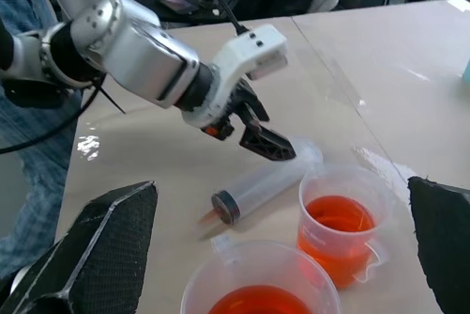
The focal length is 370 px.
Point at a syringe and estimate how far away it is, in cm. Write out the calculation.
Location: (255, 187)
Edges: (250, 173), (269, 199)
Span in the image = √((269 − 250)² + (199 − 173)²) = 32 px
Physical span ≈ 3.4 cm
Depth = focal length × physical span / span in the image = 370 × 3.4 / 32 = 39.3 cm
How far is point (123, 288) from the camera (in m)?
0.077
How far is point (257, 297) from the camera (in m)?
0.282
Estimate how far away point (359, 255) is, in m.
0.295
